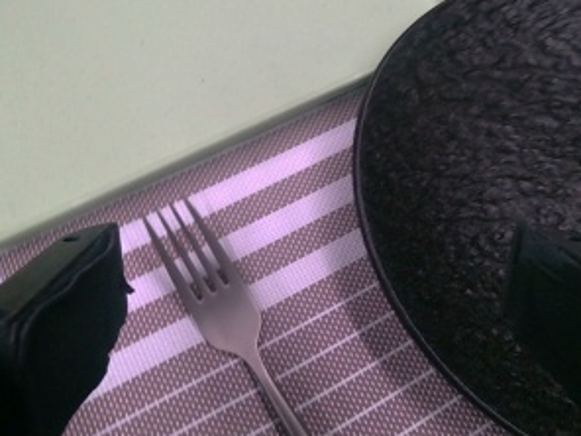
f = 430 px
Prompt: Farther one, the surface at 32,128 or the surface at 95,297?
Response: The surface at 32,128.

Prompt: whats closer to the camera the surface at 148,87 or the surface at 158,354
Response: The surface at 158,354.

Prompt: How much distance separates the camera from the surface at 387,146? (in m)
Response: Approximately 0.171m.

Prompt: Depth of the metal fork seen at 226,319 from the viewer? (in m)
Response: Approximately 0.164m.

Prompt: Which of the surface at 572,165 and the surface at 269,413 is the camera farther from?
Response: The surface at 572,165.

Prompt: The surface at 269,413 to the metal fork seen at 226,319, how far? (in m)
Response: Approximately 0.038m.

